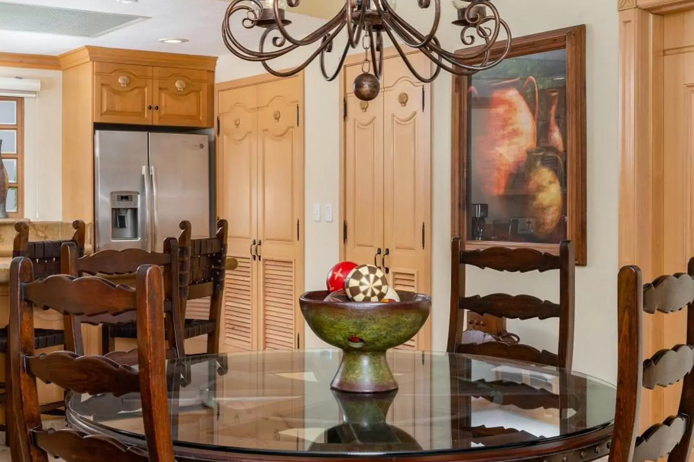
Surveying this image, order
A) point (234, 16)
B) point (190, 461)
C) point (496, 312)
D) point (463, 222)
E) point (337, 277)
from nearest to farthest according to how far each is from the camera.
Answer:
point (190, 461) → point (337, 277) → point (496, 312) → point (463, 222) → point (234, 16)

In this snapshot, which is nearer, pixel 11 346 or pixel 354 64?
pixel 11 346

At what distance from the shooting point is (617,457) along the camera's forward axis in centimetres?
149

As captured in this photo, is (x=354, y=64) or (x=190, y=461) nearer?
(x=190, y=461)

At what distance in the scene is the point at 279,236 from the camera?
19.1ft

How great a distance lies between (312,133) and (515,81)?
6.04 feet

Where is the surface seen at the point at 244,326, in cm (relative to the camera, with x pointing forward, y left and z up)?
(625, 74, -69)

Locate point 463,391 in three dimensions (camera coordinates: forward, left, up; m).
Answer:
(2.07, -0.28, -0.38)

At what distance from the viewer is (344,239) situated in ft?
16.5

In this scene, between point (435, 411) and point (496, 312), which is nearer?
point (435, 411)

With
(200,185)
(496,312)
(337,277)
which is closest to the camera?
(337,277)

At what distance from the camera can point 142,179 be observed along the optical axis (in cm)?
639

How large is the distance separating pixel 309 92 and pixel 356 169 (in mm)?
816

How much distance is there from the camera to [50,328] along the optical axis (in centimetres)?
405

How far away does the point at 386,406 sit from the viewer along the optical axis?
1.89 m

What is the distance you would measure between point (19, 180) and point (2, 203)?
1.15 ft

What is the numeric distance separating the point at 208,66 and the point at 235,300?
1.83 meters

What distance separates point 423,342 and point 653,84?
1.74 m

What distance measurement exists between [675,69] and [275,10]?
1952 millimetres

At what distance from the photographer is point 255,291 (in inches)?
241

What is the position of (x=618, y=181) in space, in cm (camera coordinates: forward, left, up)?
(347, -109, 20)

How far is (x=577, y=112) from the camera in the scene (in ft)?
11.8

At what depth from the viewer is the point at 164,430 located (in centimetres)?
144
